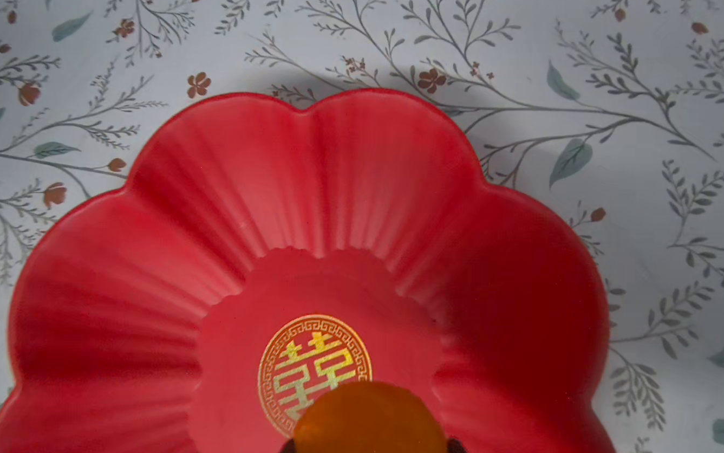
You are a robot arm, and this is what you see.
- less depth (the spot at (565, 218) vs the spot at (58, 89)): spot at (565, 218)
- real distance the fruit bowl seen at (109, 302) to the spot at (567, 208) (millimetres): 237
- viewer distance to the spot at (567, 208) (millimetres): 193
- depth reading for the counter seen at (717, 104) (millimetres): 198
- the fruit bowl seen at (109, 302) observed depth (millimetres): 179
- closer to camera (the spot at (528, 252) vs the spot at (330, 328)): spot at (528, 252)
